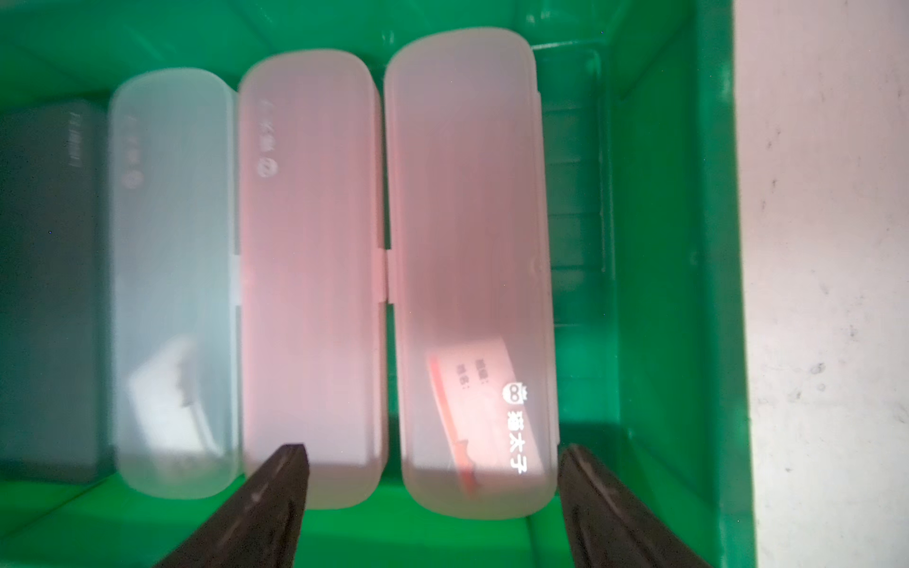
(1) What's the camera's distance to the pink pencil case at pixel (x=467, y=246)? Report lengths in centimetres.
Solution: About 14.7cm from the camera.
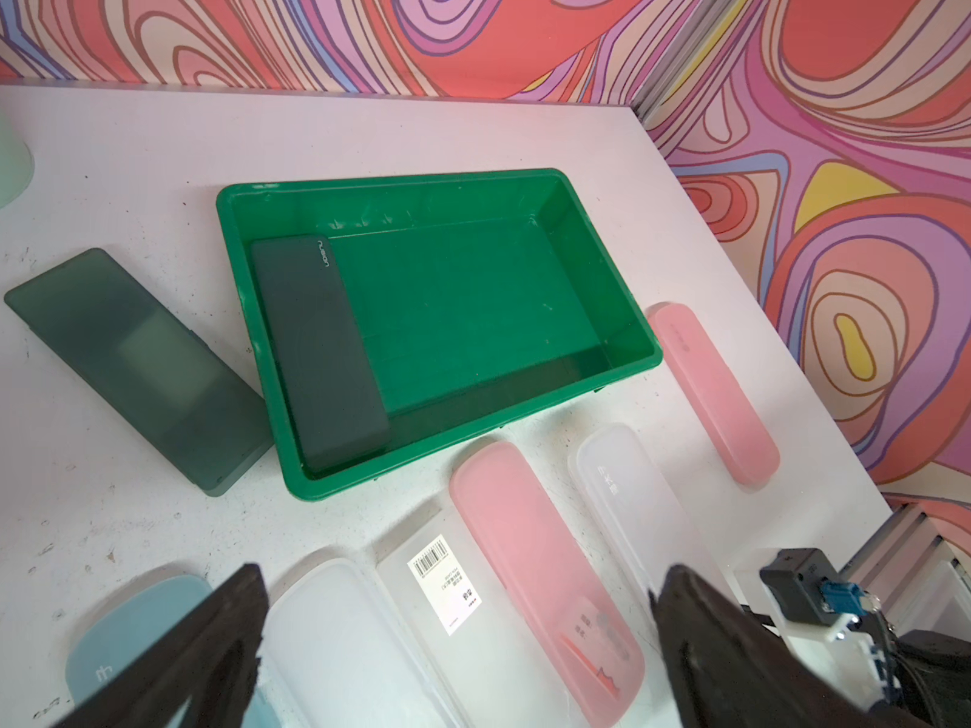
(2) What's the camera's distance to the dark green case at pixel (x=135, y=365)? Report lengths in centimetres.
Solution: About 29.2cm from the camera.
